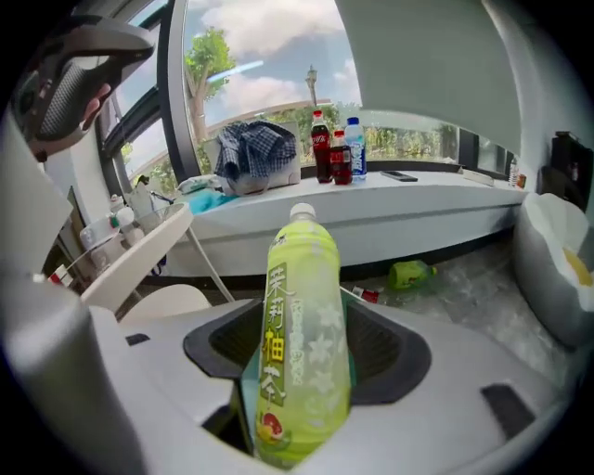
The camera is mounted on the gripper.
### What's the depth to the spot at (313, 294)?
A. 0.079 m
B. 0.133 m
A. 0.079 m

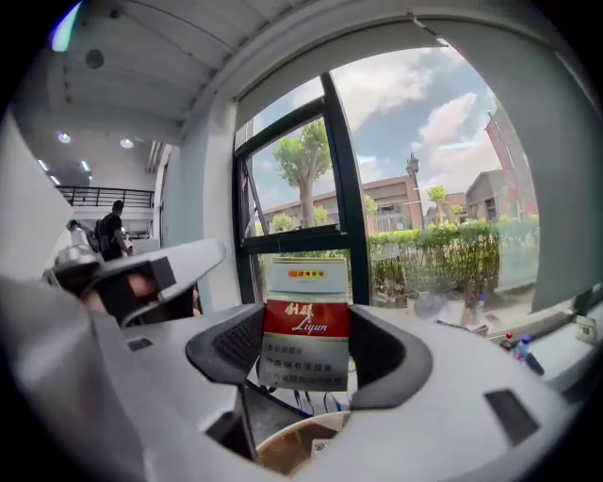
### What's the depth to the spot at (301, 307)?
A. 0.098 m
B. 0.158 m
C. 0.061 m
A. 0.098 m

